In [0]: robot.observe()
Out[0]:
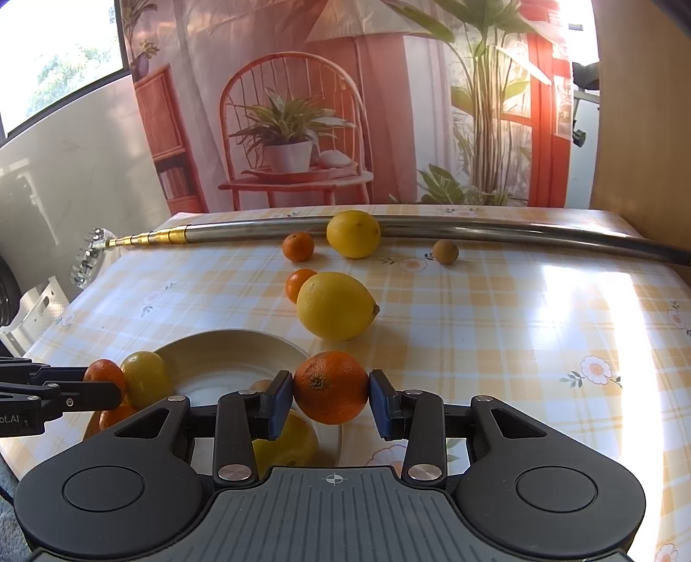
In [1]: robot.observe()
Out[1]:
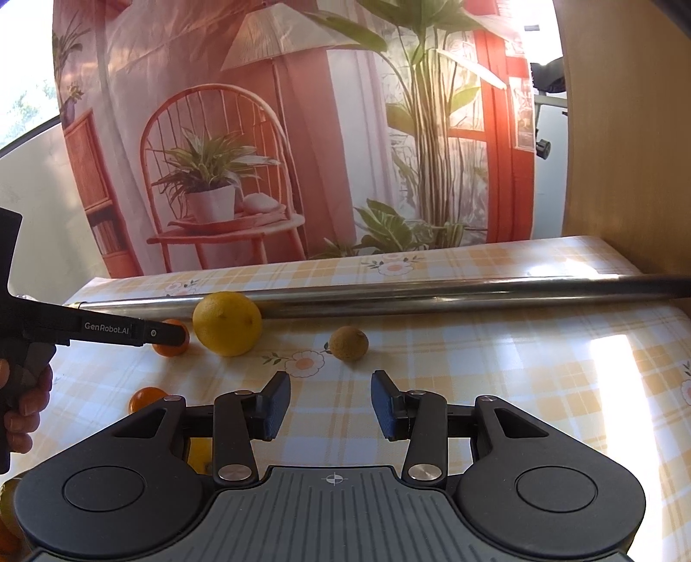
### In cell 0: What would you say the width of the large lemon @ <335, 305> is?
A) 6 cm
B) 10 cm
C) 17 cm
A

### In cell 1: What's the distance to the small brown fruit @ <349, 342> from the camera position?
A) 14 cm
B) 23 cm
B

